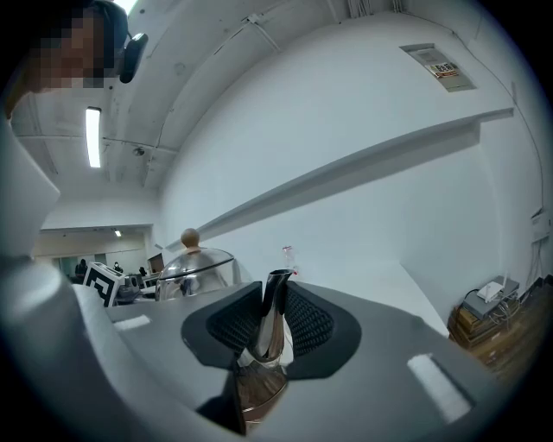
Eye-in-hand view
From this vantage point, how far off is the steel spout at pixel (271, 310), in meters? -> about 0.096 m
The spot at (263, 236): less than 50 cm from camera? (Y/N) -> N
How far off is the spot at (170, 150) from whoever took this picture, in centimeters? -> about 190.4 cm
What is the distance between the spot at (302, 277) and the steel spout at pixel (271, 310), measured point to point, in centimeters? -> about 94.8 cm
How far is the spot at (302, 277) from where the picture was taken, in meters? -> about 0.945 m
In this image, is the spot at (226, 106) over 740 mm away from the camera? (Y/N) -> Y
